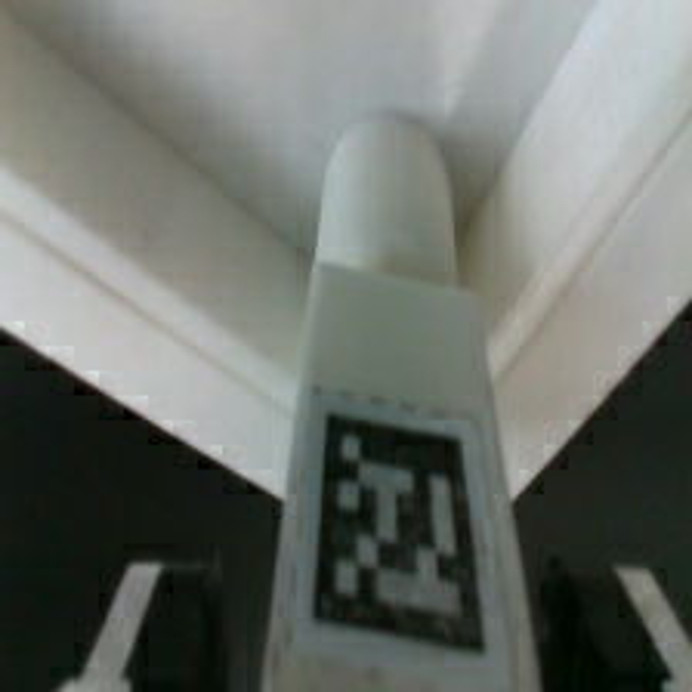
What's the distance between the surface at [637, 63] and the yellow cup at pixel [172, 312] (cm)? I'd need a view that shows the yellow cup, and this one doesn't.
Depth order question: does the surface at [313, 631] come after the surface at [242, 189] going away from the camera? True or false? false
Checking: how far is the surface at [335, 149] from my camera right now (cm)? approximately 11.8 cm
